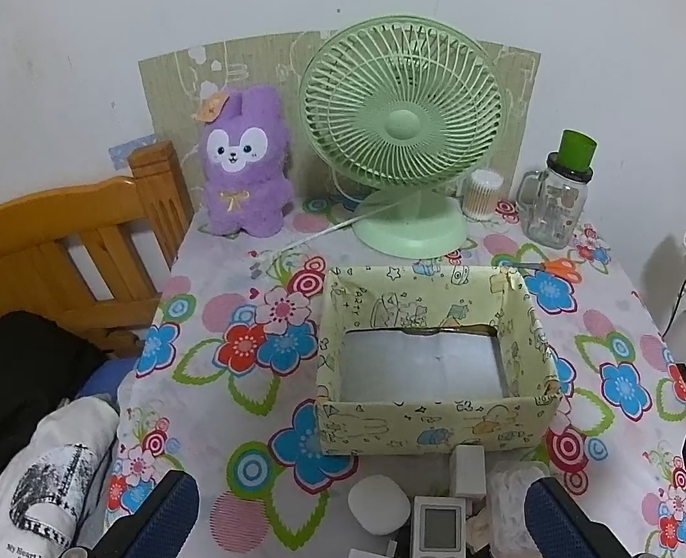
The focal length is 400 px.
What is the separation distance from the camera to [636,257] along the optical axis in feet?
2.466

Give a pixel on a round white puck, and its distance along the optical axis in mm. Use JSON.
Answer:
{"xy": [376, 505], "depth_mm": 288}

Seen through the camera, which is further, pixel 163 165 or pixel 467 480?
pixel 163 165

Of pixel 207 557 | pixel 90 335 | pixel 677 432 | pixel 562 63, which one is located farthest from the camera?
pixel 90 335

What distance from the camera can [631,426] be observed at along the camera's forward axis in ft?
1.099

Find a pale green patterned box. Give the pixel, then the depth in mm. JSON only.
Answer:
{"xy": [435, 426], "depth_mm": 282}

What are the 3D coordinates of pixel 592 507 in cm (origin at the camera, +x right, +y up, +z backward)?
(24.4, -20.8, -27.6)

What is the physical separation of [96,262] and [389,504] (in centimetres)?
69.7

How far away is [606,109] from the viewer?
53.2cm

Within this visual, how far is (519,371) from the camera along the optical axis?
338 millimetres

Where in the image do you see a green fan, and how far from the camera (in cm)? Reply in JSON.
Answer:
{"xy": [404, 127], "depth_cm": 37.0}

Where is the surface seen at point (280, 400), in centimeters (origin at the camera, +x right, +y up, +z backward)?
(-6.5, -12.1, -38.2)

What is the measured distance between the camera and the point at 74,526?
14.84 inches

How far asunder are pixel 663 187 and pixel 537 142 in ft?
1.121

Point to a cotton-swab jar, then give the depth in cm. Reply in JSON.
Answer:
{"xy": [483, 192], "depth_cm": 57.6}

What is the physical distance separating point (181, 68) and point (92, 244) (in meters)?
0.366

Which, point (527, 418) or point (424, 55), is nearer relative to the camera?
point (527, 418)

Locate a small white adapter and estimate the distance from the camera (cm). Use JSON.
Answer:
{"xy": [466, 467], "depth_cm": 28.9}

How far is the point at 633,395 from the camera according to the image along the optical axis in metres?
0.365

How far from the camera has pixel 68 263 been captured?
0.679 meters

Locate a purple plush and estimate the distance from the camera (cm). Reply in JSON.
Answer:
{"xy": [243, 172], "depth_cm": 52.4}

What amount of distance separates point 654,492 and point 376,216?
51.5 centimetres

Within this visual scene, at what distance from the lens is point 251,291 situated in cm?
50.1
